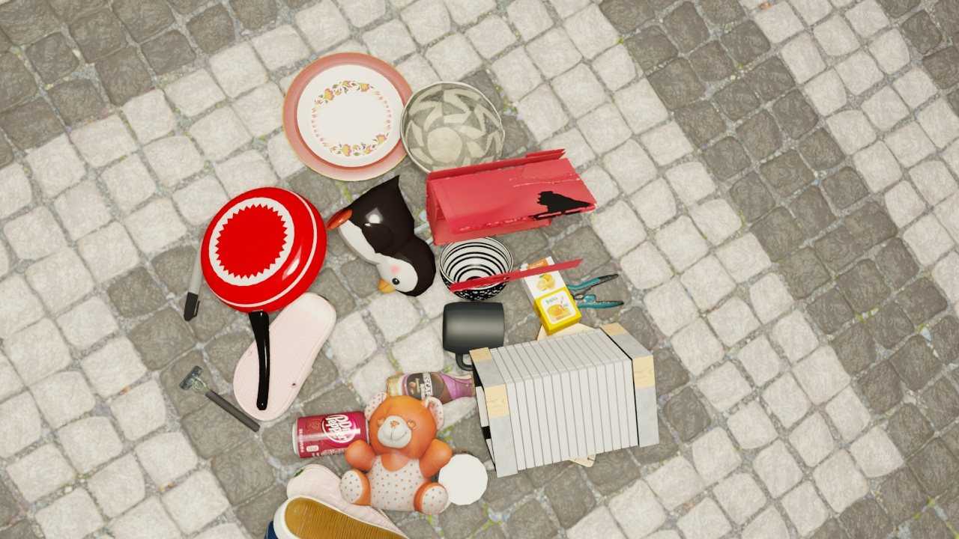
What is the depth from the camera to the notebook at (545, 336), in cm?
116.0
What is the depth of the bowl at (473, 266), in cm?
114.0
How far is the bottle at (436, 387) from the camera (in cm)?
111.6
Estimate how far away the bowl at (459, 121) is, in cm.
116.3
